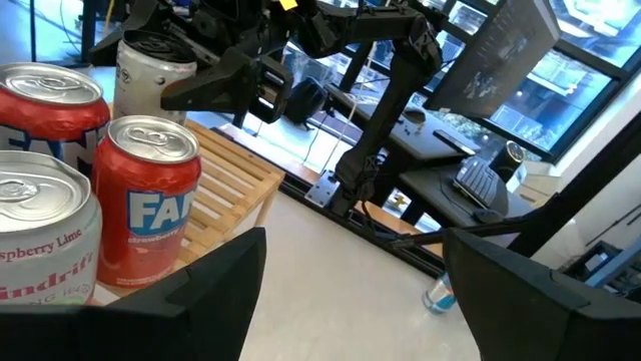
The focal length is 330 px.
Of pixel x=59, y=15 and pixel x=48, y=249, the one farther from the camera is pixel x=59, y=15.
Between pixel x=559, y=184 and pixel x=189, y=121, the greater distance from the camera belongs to pixel x=559, y=184.
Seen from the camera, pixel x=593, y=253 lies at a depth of 290 cm.
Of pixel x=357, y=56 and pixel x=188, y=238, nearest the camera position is pixel x=188, y=238.
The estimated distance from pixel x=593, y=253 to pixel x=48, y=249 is 382 cm.
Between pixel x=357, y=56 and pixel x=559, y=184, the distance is 284 cm.
